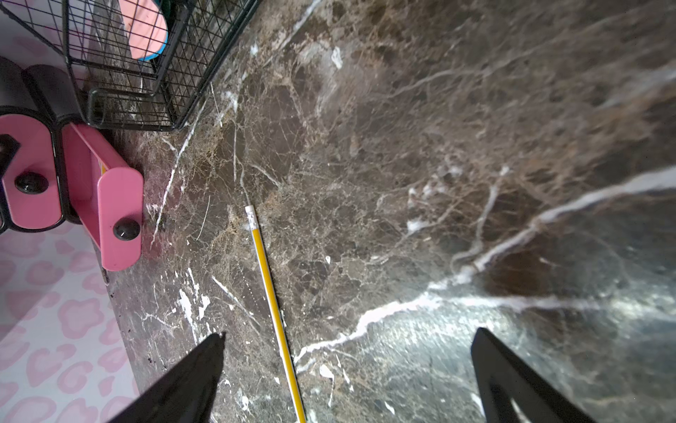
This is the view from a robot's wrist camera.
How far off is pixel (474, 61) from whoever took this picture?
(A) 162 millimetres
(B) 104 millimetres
(B) 104 millimetres
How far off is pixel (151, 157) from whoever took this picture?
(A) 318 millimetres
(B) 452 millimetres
(A) 318 millimetres
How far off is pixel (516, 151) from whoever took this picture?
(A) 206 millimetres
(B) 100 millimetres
(B) 100 millimetres
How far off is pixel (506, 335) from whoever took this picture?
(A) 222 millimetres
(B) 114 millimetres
(B) 114 millimetres
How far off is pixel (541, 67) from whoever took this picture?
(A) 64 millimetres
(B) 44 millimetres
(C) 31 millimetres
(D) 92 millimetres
(D) 92 millimetres
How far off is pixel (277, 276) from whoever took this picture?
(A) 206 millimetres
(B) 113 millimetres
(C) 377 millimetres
(A) 206 millimetres
